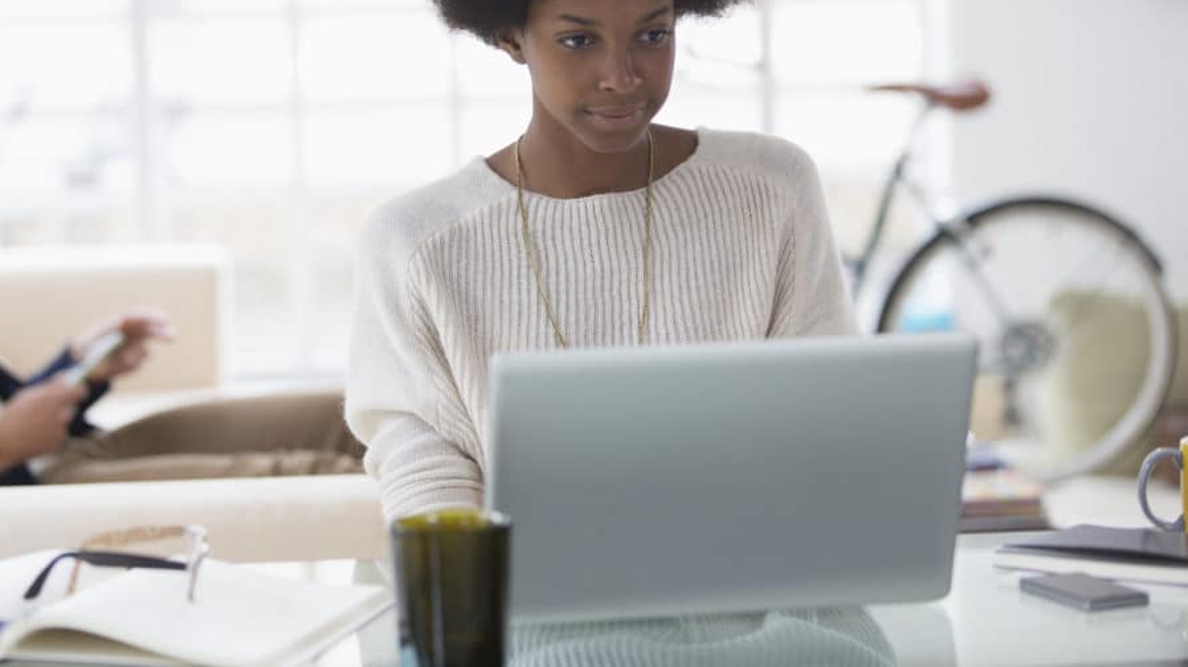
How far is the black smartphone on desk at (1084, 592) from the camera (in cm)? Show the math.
Opposite edges: (1021, 578), (1147, 605)
Actual span ≈ 11.8 cm
Apparent span = √((1147 − 1021)² + (605 − 578)²) = 129 px
Focal length ≈ 3000 px
Distance from the camera = focal length × actual span / apparent span = 3000 × 11.8 / 129 = 274.4 cm
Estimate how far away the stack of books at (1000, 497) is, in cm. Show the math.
Opposite edges: (960, 520), (1049, 521)
Actual span ≈ 13.0 cm
Apparent span = √((1049 − 960)² + (521 − 520)²) = 89 px
Distance from the camera = focal length × actual span / apparent span = 3000 × 13.0 / 89 = 438.2 cm
